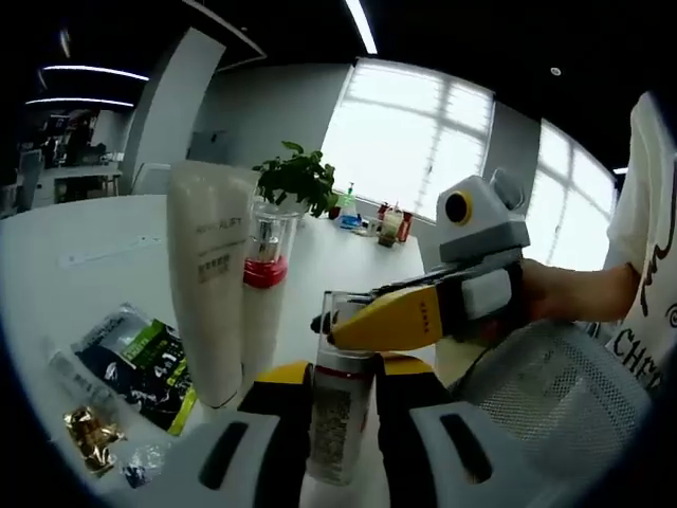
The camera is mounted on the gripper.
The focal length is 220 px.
The red-collared pump bottle seen at (x=262, y=291) is how far from the tall white tube seen at (x=209, y=286)?
=> 5 centimeters.
Tell me how far into the scene the spot at (x=337, y=433) sits, measured from the camera.
=> 8 centimeters.
Looking at this photo, what's the depth of the spot at (x=270, y=70)?
=> 222 centimeters.
How far does the camera sit from the tall white tube seen at (x=209, y=286)?
=> 9 centimeters.
What depth does the camera see the red-collared pump bottle seen at (x=262, y=291) at?
=> 13 centimeters.
From the camera, how far is the spot at (x=288, y=382)?
=> 8 centimeters.
does the spot at (x=406, y=155) sit further than 100 centimeters away from the lens
Yes or no?
=> Yes.
